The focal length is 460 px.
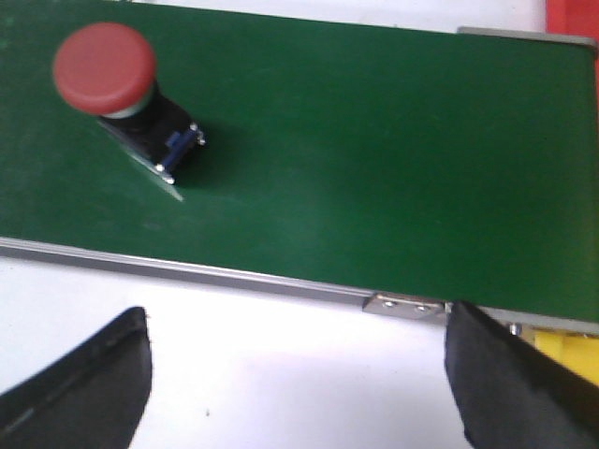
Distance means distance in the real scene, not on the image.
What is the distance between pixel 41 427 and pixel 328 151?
0.195 m

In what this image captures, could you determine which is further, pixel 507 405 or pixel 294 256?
pixel 294 256

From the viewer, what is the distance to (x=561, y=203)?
0.233 metres

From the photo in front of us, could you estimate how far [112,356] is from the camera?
0.300 ft

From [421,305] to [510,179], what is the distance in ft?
0.262

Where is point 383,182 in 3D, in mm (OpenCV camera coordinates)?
(45, -16, 238)

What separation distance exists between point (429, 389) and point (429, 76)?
0.181 meters

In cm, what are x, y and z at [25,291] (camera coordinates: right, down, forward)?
(-17.2, 4.9, 29.6)

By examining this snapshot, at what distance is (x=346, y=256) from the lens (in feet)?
0.749

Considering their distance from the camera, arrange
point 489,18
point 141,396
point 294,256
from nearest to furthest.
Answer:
1. point 141,396
2. point 294,256
3. point 489,18

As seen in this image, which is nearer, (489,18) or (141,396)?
(141,396)

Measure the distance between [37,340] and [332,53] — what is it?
248 mm

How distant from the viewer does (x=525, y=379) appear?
80 mm

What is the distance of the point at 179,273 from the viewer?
24.7cm

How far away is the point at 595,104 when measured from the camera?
0.250 metres

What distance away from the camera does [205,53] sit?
26.2cm

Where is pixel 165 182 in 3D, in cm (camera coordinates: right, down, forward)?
(-6.9, -1.6, 24.1)

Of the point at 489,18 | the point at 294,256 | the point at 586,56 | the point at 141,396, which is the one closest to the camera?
the point at 141,396

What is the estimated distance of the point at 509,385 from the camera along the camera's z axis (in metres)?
0.085

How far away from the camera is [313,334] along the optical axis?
0.934 feet

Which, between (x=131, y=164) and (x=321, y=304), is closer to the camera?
(x=131, y=164)

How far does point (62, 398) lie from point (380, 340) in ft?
0.760

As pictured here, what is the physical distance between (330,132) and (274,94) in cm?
3.8
